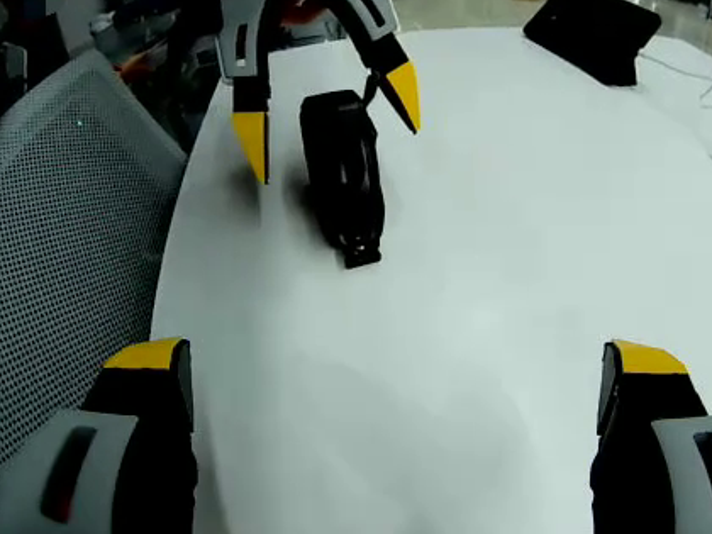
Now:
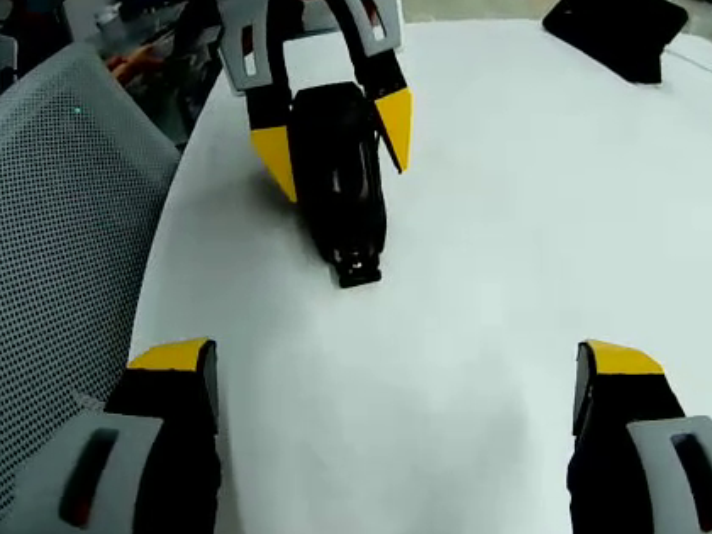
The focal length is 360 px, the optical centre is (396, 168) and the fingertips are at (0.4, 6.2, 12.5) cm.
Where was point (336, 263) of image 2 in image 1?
[342, 246]
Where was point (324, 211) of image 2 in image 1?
[330, 199]
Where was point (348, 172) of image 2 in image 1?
[353, 165]
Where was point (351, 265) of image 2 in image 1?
[356, 247]
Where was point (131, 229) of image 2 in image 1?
[141, 226]
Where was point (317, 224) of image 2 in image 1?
[323, 212]
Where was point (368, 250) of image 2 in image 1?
[370, 234]
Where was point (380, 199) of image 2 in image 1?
[380, 191]
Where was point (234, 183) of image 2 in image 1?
[242, 180]
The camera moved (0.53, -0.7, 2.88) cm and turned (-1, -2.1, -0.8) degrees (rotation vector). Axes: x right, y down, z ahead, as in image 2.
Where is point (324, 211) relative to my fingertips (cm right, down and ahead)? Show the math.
Same point in image 1: (330, 199)
Lens distortion: small
Corrected for the turn = (330, 199) rotated by (1, 2.1, 0.8) degrees = (343, 192)
Shift in x = 343 - 324 = 19 px
Pixels from centre = 343 - 396 = -53 px
Depth = (focal length * move right - pixels from centre * move ahead) / shift = (360 * 0.53 - (-53) * 2.88) / 19 = (190.8 - (-152.64)) / 19 = 343.44 / 19 = 18.1 cm
Right of the camera = (x - centre x) * depth / focal length = (324 - 396) * 18.1 / 360 = -3.6 cm
Down from the camera = (y - centre y) * depth / focal length = (211 - 168) * 18.1 / 360 = 2.2 cm
From the fingertips = (right, down, depth) - fingertips = (-3.6, 2.2, 18.1) - (0.4, 6.2, 12.5) = (-4.0, -4.0, 5.6) cm
Is that point where the fingertips would close? no
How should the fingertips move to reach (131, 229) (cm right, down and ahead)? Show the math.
Same point in image 1: (141, 226)
Lens distortion: too large to triangulate
Depth by eye ~ 23.3 cm
Right of the camera ~ -21.6 cm
Down from the camera ~ 5.0 cm
From the fingertips = (right, down, depth) - fingertips = (-21.6, 5.0, 23.3) - (0.4, 6.2, 12.5) = (-22.0, -1.2, 10.8) cm
Is that point where the fingertips would close? no
